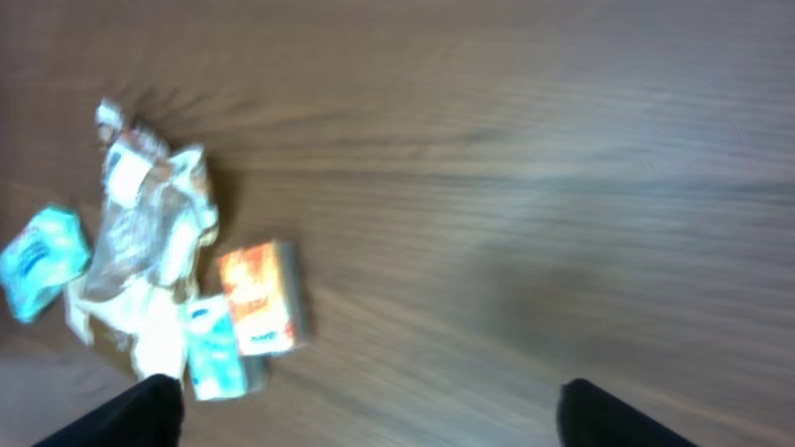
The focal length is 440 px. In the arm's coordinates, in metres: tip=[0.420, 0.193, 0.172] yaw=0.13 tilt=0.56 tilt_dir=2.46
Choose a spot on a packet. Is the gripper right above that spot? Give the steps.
Packet: pixel (42, 259)
Going straight down, the gripper lands at: (499, 290)
Offset right in the picture ≈ -0.409 m
Offset up in the picture ≈ 0.003 m
Picture right, in the arm's axes = (cos(yaw), sin(yaw)) = (cos(0.13), sin(0.13)) = (0.992, 0.130)
Picture up, in the arm's axes = (-sin(yaw), cos(yaw)) = (-0.130, 0.992)
Move = offset right × picture right + offset up × picture up = -0.409 × (0.992, 0.130) + 0.003 × (-0.130, 0.992) = (-0.406, -0.050) m
New position = tip + move = (0.420, 0.193) + (-0.406, -0.050) = (0.014, 0.143) m
Length of the move = √((-0.406)² + (-0.050)²) = 0.409 m
Lined up (within 0.02 m)? 0.409 ≥ 0.02, so no
